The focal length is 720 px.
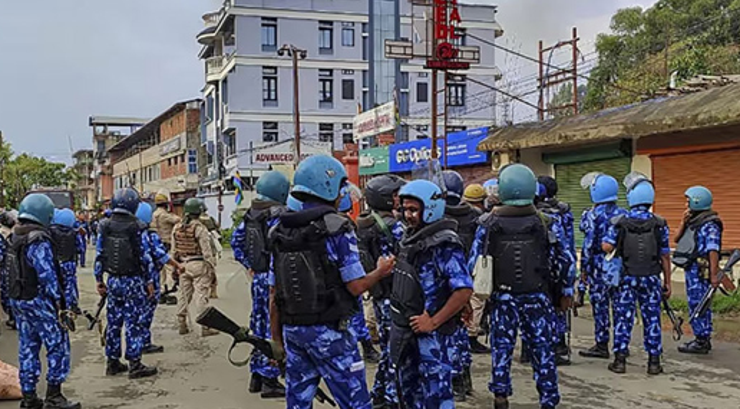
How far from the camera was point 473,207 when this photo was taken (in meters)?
8.05

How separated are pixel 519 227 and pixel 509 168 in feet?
1.56

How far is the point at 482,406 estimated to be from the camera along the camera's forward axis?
6111 mm

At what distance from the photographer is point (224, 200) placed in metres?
38.5

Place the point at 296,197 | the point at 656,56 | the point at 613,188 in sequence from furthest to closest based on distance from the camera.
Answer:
the point at 656,56
the point at 613,188
the point at 296,197

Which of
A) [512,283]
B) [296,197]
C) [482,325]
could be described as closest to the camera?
[296,197]

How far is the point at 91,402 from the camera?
625 cm

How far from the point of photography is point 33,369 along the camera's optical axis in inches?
232

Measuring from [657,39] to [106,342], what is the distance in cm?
3096

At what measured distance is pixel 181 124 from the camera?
53.4 meters

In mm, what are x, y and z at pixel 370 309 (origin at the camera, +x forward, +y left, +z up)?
(8340, -3, -1215)

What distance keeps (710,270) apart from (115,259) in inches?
247

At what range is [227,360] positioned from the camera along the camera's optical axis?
803cm

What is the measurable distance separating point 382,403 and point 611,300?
3.07 m

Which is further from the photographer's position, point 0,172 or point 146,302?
point 0,172

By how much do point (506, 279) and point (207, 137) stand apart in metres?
46.0

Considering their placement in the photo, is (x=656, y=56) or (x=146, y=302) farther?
(x=656, y=56)

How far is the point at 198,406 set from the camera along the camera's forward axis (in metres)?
6.10

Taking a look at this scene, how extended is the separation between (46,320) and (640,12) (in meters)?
33.8

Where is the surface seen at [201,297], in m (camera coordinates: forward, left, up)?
(9.44, 2.25, -1.25)

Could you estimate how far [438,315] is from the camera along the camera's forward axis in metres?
4.39

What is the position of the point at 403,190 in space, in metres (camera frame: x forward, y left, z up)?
(4.65, -0.21, 0.09)

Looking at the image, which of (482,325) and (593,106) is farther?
(593,106)
